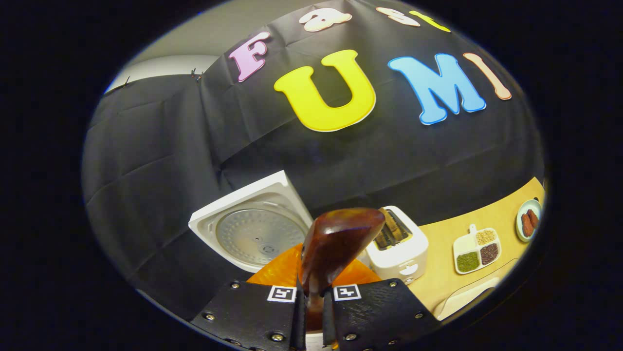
Prompt: Could you tell me how far apart the white toaster at pixel <399, 251> and the surface at <334, 62> really are (m)? Just the number.
Response: 0.627

Prompt: Could you tell me how far apart the surface at <388, 89> and the surface at <205, 137> really are (m)? Just the number.
Response: 0.807

Prompt: Could you tell me how far apart the surface at <256, 219> and the surface at <213, 82> really are (m)? Just the number.
Response: 0.848

